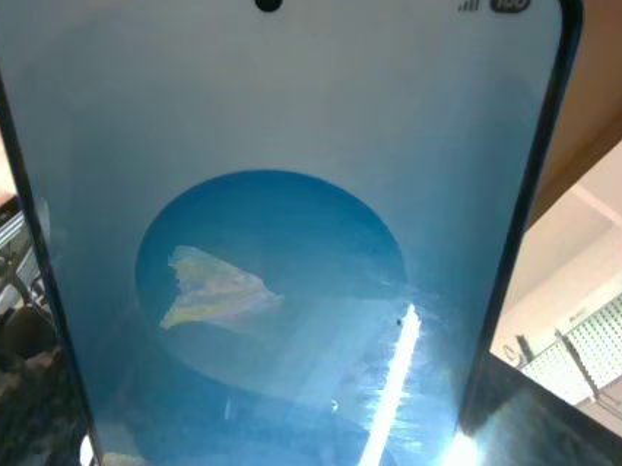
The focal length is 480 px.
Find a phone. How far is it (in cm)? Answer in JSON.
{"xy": [276, 108], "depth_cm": 6.8}
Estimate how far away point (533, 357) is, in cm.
270.2
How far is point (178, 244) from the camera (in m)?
0.078
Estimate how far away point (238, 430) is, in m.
0.093
